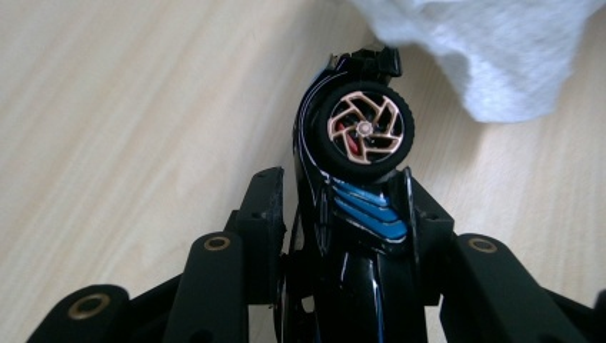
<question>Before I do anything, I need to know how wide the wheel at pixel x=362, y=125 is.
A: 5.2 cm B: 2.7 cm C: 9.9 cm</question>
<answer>B</answer>
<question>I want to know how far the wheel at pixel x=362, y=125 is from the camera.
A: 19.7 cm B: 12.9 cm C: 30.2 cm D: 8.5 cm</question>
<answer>D</answer>
